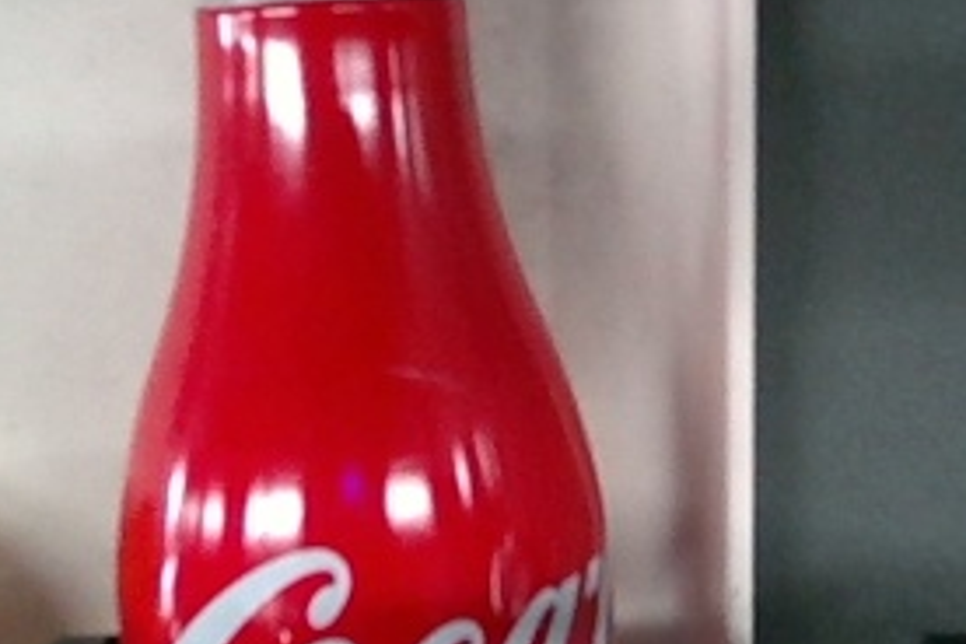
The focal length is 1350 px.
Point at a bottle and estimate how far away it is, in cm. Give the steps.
Position in the image: (362, 579)
Opposite edges: (141, 411), (571, 403)
Apparent span = √((571 - 141)² + (411 - 403)²) = 430 px
True span ≈ 4.2 cm
Depth = focal length · true span / apparent span = 1350 · 4.2 / 430 = 13.2 cm
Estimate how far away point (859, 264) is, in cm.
17.3
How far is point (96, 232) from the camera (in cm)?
17.0
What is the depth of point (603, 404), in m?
0.172
